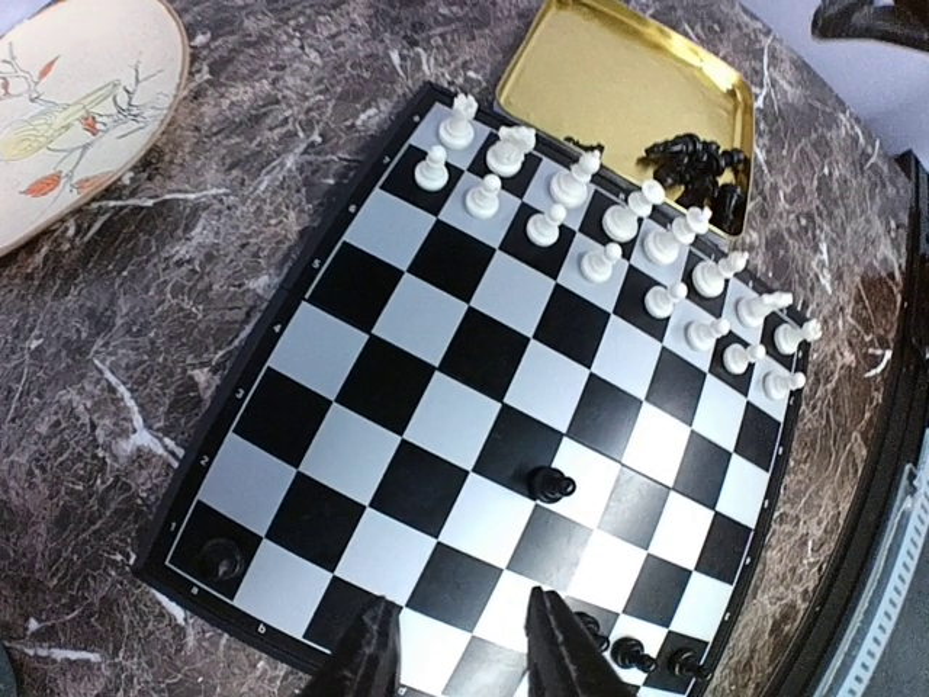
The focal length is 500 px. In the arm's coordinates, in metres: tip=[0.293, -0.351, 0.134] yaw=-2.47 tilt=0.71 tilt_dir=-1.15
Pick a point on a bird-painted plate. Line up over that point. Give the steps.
Bird-painted plate: pixel (92, 68)
Going straight down, the gripper lands at: (408, 549)
Offset right in the picture ≈ -0.205 m
Offset up in the picture ≈ 0.255 m
Picture right, in the arm's axes = (cos(yaw), sin(yaw)) = (cos(-2.47), sin(-2.47)) = (-0.783, -0.622)
Picture up, in the arm's axes = (-sin(yaw), cos(yaw)) = (0.622, -0.783)
Move = offset right × picture right + offset up × picture up = -0.205 × (-0.783, -0.622) + 0.255 × (0.622, -0.783) = (0.319, -0.072) m
New position = tip + move = (0.293, -0.351) + (0.319, -0.072) = (0.612, -0.423) m
Length of the move = √(0.319² + (-0.072)²) = 0.327 m
Lined up before moving (within 0.02 m)? 0.327 ≥ 0.02, so no
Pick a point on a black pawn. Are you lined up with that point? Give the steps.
Black pawn: pixel (549, 485)
Going straight down, the gripper lands at: (408, 549)
Offset right in the picture ≈ 0.058 m
Offset up in the picture ≈ 0.025 m
Picture right, in the arm's axes = (cos(yaw), sin(yaw)) = (cos(-2.47), sin(-2.47)) = (-0.783, -0.622)
Picture up, in the arm's axes = (-sin(yaw), cos(yaw)) = (0.622, -0.783)
Move = offset right × picture right + offset up × picture up = 0.058 × (-0.783, -0.622) + 0.025 × (0.622, -0.783) = (-0.030, -0.056) m
New position = tip + move = (0.293, -0.351) + (-0.030, -0.056) = (0.263, -0.407) m
Length of the move = √((-0.030)² + (-0.056)²) = 0.064 m
Lined up (within 0.02 m)? 0.064 ≥ 0.02, so no
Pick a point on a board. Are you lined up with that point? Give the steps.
Board: pixel (433, 356)
Going straight down, the gripper lands at: (408, 549)
Offset right in the picture ≈ 0.011 m
Offset up in the picture ≈ 0.081 m
Picture right, in the arm's axes = (cos(yaw), sin(yaw)) = (cos(-2.47), sin(-2.47)) = (-0.783, -0.622)
Picture up, in the arm's axes = (-sin(yaw), cos(yaw)) = (0.622, -0.783)
Move = offset right × picture right + offset up × picture up = 0.011 × (-0.783, -0.622) + 0.081 × (0.622, -0.783) = (0.042, -0.070) m
New position = tip + move = (0.293, -0.351) + (0.042, -0.070) = (0.335, -0.421) m
Length of the move = √(0.042² + (-0.070)²) = 0.082 m
Lined up (within 0.02 m)? 0.082 ≥ 0.02, so no
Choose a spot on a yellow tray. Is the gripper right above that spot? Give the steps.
Yellow tray: pixel (598, 73)
Going straight down, the gripper lands at: (408, 549)
Offset right in the picture ≈ 0.125 m
Offset up in the picture ≈ 0.284 m
Picture right, in the arm's axes = (cos(yaw), sin(yaw)) = (cos(-2.47), sin(-2.47)) = (-0.783, -0.622)
Picture up, in the arm's axes = (-sin(yaw), cos(yaw)) = (0.622, -0.783)
Move = offset right × picture right + offset up × picture up = 0.125 × (-0.783, -0.622) + 0.284 × (0.622, -0.783) = (0.079, -0.300) m
New position = tip + move = (0.293, -0.351) + (0.079, -0.300) = (0.372, -0.651) m
Length of the move = √(0.079² + (-0.300)²) = 0.310 m
Lined up (within 0.02 m)? 0.310 ≥ 0.02, so no
